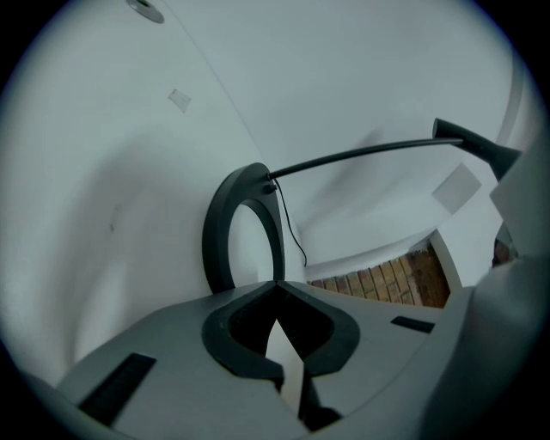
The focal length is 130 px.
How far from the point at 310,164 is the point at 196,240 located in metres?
0.15

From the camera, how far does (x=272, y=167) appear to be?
28.4cm

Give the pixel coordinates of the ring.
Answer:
(241,224)

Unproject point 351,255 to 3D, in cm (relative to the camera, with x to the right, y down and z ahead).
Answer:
(27.1, 12.7, 40.0)

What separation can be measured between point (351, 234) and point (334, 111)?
1.313 feet

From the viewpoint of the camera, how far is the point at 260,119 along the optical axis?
0.659ft

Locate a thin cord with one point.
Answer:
(291, 231)

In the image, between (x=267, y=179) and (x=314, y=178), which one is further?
(x=314, y=178)

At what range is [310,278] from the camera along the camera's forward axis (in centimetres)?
54.9

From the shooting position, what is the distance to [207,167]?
95 millimetres

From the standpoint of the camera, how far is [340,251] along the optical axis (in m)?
0.42

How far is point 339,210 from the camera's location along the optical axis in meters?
0.41

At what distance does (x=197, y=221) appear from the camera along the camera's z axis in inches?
3.03

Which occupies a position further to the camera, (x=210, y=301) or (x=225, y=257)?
(x=225, y=257)

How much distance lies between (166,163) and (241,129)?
0.557ft

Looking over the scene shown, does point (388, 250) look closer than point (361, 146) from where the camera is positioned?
No

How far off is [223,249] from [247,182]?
72mm

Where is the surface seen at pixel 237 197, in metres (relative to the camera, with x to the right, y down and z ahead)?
(-0.033, -0.020, 0.118)

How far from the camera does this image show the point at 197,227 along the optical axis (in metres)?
0.08
